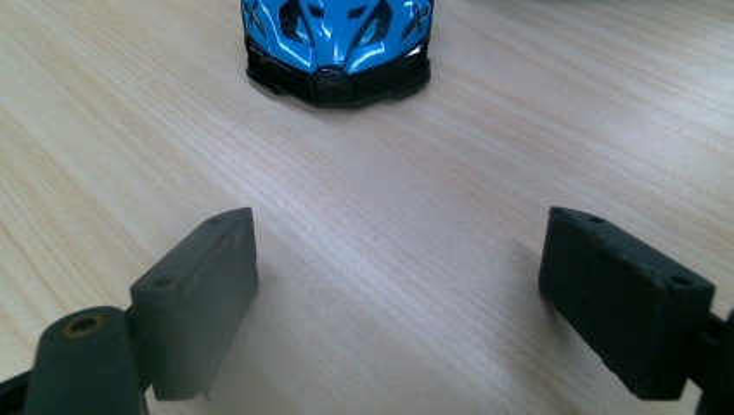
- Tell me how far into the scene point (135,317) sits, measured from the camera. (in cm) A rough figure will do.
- Around 6 cm
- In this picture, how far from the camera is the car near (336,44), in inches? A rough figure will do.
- Around 5 in
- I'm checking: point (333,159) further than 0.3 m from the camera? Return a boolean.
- False
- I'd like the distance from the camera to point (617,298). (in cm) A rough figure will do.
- Around 7 cm
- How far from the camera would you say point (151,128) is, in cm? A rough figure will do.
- Around 13 cm
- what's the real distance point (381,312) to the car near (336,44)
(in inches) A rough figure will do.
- Around 3 in
